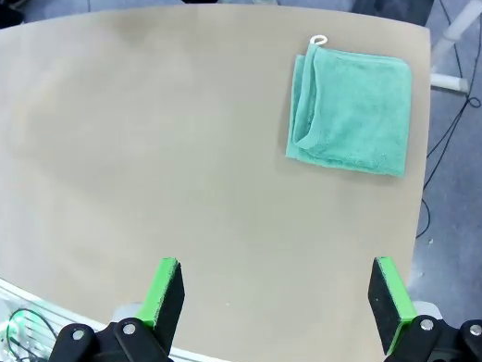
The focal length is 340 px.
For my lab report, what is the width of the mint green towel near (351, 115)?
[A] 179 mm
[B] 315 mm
[A] 179 mm
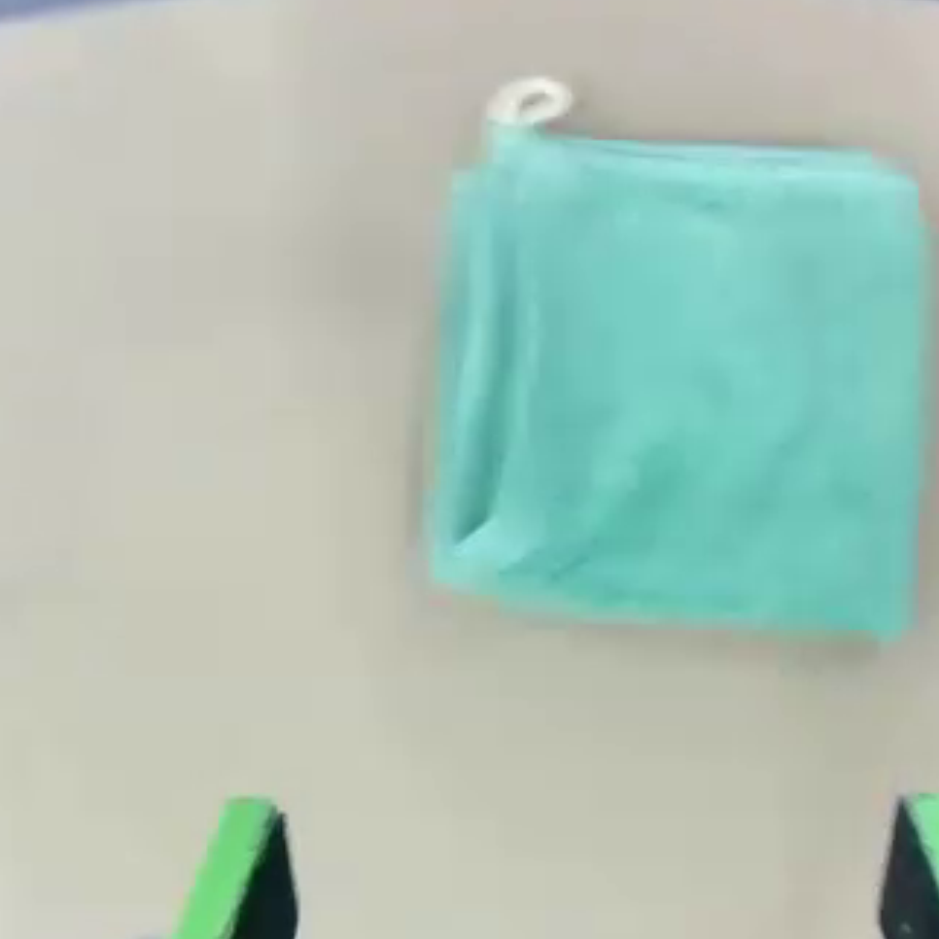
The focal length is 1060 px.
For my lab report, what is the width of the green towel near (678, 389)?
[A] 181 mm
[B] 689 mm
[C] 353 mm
[A] 181 mm
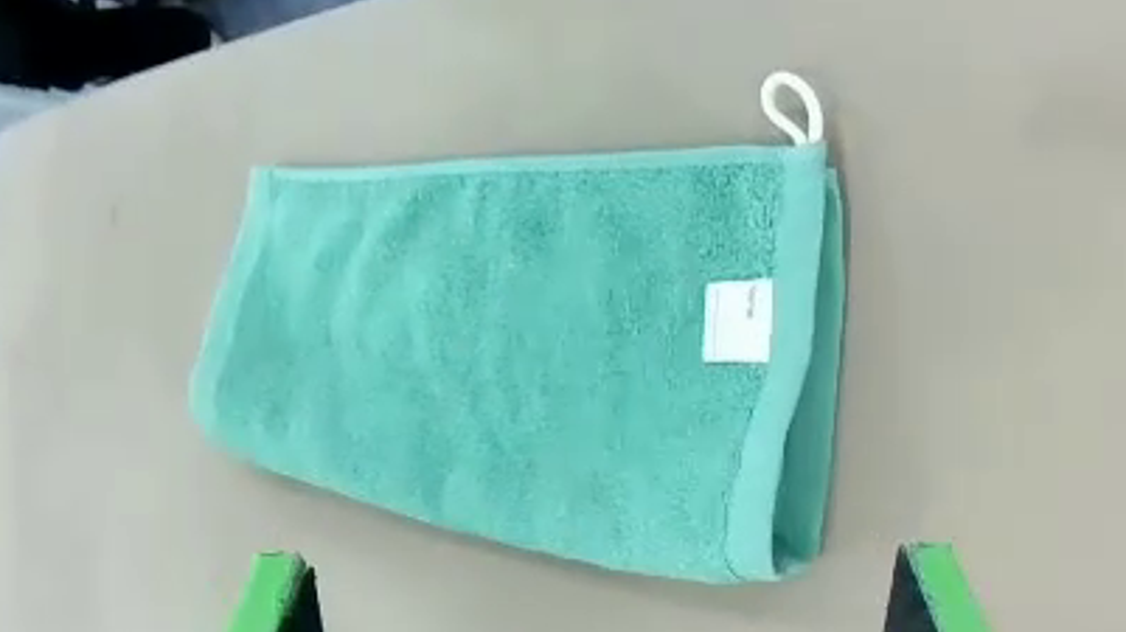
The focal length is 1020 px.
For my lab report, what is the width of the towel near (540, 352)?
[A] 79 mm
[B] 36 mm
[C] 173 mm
[C] 173 mm
